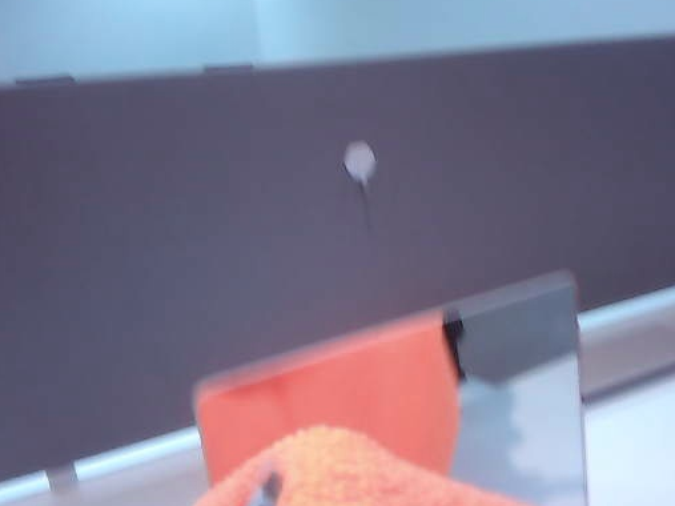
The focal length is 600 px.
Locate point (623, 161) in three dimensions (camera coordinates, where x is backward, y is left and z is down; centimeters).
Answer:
(-71.2, -33.8, -10.8)

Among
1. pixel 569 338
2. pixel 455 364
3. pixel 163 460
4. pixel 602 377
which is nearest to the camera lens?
pixel 455 364

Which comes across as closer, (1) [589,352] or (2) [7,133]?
(2) [7,133]

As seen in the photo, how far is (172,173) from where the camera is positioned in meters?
0.512

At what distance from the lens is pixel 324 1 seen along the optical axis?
10.392ft

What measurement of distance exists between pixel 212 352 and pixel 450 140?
31.4 cm

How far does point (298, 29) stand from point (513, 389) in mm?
3566

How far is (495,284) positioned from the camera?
0.682 meters

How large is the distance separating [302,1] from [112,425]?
3.305 meters

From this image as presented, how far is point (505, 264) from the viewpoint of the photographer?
680 mm

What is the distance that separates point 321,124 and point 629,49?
0.374 meters

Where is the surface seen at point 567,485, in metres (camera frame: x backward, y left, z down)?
(-0.314, -0.120, 0.121)

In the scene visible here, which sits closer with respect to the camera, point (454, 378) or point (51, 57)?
point (454, 378)

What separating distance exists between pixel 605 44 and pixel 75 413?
25.48 inches

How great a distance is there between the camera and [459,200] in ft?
2.078

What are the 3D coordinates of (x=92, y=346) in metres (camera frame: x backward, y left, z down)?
(-0.523, 0.210, 0.081)

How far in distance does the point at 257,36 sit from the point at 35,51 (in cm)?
136.8

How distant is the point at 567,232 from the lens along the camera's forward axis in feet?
2.314

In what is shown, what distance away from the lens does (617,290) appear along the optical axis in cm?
76.5

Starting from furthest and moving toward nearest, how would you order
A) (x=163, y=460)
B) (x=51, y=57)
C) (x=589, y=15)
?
(x=51, y=57), (x=589, y=15), (x=163, y=460)

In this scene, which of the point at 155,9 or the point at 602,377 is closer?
the point at 602,377

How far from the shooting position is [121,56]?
3831mm

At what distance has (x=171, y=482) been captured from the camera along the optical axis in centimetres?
54.5
